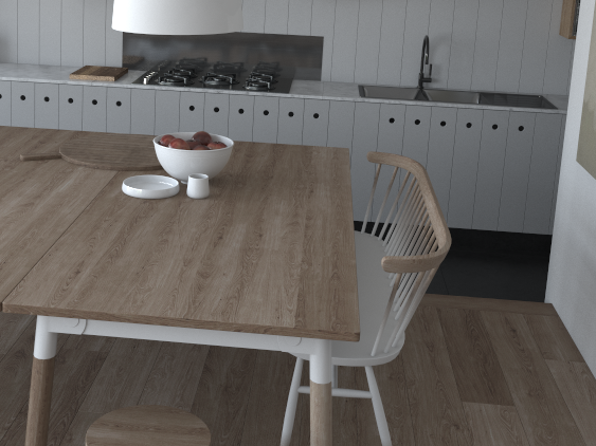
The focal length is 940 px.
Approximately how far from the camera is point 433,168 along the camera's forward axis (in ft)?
18.9

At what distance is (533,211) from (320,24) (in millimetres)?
1787

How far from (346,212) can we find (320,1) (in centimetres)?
298

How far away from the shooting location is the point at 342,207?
3.45m

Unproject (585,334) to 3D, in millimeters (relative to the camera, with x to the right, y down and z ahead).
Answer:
(1219, 464, 4139)

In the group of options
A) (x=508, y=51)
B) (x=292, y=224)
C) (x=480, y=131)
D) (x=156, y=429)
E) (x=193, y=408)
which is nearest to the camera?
(x=156, y=429)

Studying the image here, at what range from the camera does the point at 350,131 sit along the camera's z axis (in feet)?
18.7

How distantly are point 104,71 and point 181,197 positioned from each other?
2742mm

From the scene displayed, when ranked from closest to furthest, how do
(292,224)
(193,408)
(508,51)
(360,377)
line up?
(292,224) < (193,408) < (360,377) < (508,51)

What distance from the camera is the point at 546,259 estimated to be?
5769 millimetres

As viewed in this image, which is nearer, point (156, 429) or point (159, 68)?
point (156, 429)

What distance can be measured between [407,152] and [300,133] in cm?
66

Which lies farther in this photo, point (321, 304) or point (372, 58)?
point (372, 58)

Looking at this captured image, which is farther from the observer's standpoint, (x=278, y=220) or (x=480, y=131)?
(x=480, y=131)

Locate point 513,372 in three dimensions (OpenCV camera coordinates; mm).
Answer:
(880, 603, 3985)

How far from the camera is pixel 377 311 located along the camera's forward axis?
3313 millimetres

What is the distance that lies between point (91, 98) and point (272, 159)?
2.05m

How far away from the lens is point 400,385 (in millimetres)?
3806

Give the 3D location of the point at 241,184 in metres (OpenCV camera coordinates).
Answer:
(-0.22, -0.15, 3.67)

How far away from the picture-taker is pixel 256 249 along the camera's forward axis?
2.96 meters

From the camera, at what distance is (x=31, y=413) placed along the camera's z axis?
2597 millimetres

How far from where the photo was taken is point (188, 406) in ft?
11.6

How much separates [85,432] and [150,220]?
781 millimetres
